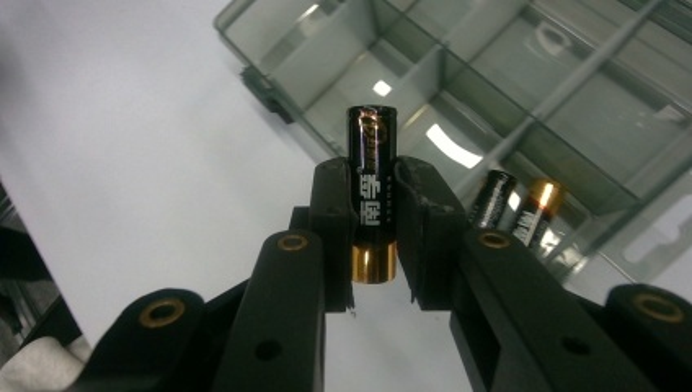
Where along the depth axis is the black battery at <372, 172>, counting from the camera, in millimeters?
96 mm
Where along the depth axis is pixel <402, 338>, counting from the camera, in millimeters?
170 mm
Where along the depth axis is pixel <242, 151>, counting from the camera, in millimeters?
210 mm
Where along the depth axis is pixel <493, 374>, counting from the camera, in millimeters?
63 mm
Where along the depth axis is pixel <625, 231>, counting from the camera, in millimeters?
156 mm
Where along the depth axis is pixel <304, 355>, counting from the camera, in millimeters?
47 mm
